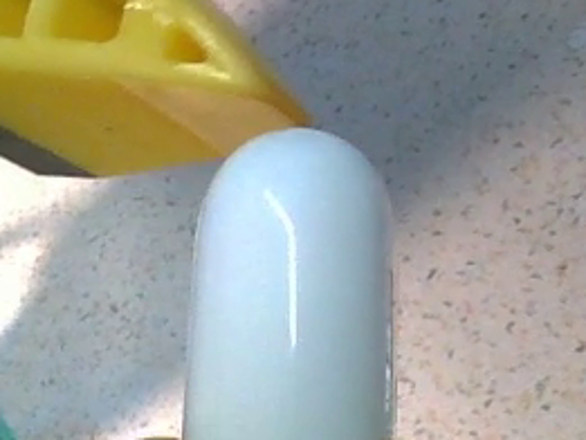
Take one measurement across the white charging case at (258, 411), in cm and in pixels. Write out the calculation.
Real size ≈ 2.0 cm
Edge pixels: (185, 411), (391, 411)
Apparent size = 391 - 185 = 206 px
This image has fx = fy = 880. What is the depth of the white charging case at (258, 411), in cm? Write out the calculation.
Depth = focal length * real size / apparent size = 880 * 2.0 / 206 = 8.5 cm
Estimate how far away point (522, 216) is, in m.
0.29
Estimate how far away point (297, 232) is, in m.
0.09
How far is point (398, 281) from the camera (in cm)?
31.6
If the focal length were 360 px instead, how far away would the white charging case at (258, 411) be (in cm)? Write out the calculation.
Depth = focal length * real size / apparent size = 360 * 2.0 / 206 = 3.5 cm
